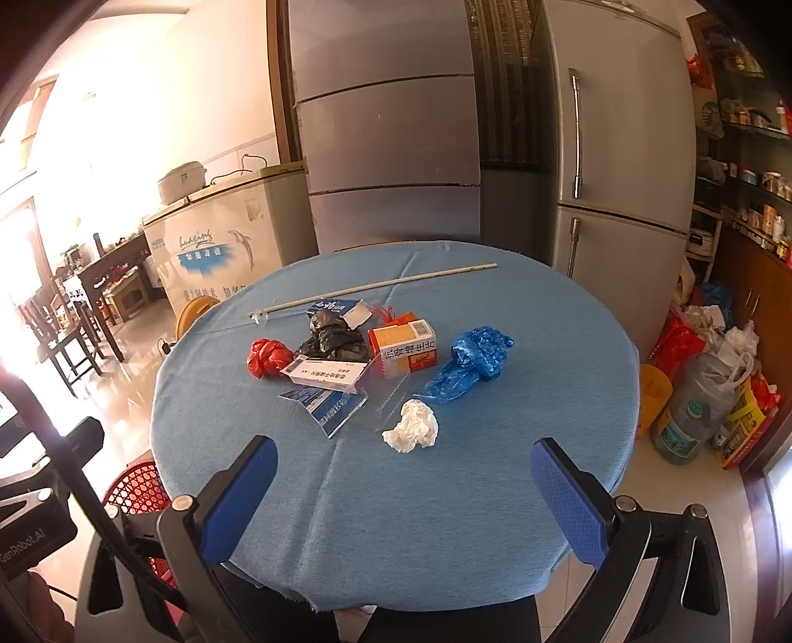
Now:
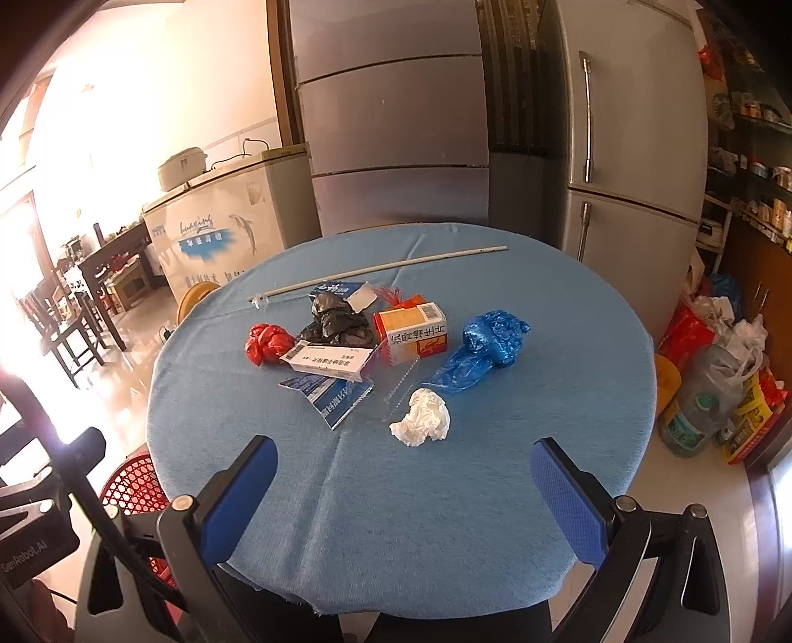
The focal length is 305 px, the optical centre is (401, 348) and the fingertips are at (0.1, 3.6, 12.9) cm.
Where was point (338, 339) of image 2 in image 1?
[334, 353]
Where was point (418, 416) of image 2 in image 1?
[408, 425]
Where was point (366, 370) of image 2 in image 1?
[360, 382]
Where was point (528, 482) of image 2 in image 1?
[513, 487]
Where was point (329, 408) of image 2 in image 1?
[326, 418]
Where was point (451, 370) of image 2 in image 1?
[439, 382]
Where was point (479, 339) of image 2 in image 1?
[466, 354]
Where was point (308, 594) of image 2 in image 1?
[305, 589]
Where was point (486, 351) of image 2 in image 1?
[472, 365]
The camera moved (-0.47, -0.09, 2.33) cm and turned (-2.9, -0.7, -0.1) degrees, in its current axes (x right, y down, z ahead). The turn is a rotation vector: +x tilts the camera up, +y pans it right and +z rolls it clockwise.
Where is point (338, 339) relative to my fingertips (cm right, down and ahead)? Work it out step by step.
Match in image 1: (334, 353)
Lens distortion: small
Without the rotation = (334, 353) rotated by (2.9, 0.7, 0.1) degrees = (338, 337)
Shift in y = 337 - 339 = -2 px, too small to triangulate
Estimated depth: about 36.9 cm
Right of the camera = (x - centre x) * depth / focal length = (338 - 401) * 36.9 / 305 = -7.6 cm
Down from the camera = (y - centre y) * depth / focal length = (339 - 348) * 36.9 / 305 = -1.1 cm
From the fingertips = (right, down, depth) - fingertips = (-7.6, -1.1, 36.9) - (0.1, 3.6, 12.9) = (-7.7, -4.7, 24.0) cm
Between the fingers? no
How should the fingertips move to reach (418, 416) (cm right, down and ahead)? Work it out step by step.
Match in image 1: (408, 425)
Lens distortion: small
Without the rotation = (408, 425) rotated by (2.9, 0.7, 0.1) degrees = (412, 409)
Shift in y = 409 - 416 = -7 px, too small to triangulate
Estimated depth: about 27.2 cm
Right of the camera: about 1.6 cm
Down from the camera: about 6.3 cm
From the fingertips = (right, down, depth) - fingertips = (1.6, 6.3, 27.2) - (0.1, 3.6, 12.9) = (1.5, 2.7, 14.3) cm
Between the fingers? no
